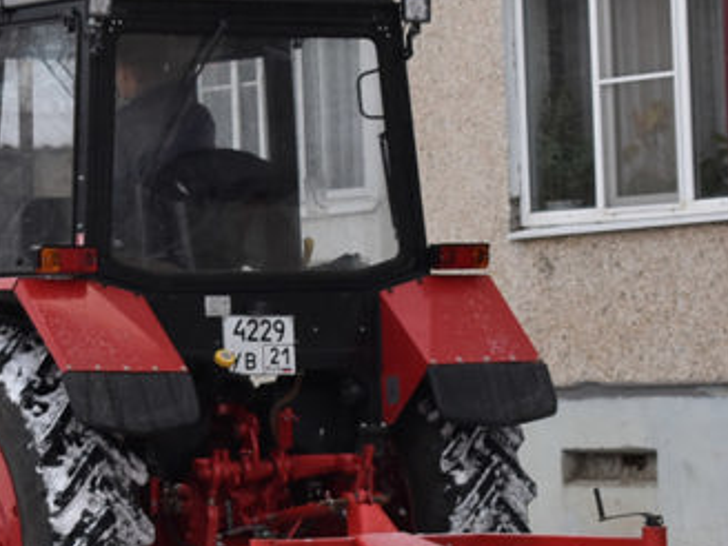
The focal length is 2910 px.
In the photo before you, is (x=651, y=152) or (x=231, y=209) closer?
(x=231, y=209)

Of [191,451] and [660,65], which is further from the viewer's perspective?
[660,65]

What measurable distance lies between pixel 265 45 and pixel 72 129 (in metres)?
0.76

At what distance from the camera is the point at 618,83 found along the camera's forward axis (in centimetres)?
1488

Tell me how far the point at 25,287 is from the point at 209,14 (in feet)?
3.69

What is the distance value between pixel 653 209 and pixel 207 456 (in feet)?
18.7

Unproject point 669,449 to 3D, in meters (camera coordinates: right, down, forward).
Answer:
(1.49, 0.86, 14.35)

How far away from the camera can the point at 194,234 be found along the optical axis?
9423mm

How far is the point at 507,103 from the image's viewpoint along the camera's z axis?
15.2 meters

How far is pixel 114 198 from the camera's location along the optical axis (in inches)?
364

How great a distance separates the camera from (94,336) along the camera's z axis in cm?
888

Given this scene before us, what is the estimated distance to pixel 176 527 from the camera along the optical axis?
30.8 feet

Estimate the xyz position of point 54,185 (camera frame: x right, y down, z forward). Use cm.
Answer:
(-100, -28, 941)

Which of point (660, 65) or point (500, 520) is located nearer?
point (500, 520)

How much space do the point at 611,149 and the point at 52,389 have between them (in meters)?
6.41

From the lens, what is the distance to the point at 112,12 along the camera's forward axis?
9.27 metres

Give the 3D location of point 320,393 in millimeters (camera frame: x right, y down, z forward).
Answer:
(-143, 400, 9644)

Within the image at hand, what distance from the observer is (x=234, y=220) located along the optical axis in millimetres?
9494

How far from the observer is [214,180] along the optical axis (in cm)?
948

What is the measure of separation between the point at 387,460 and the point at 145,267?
106 centimetres

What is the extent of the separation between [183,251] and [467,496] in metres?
1.21
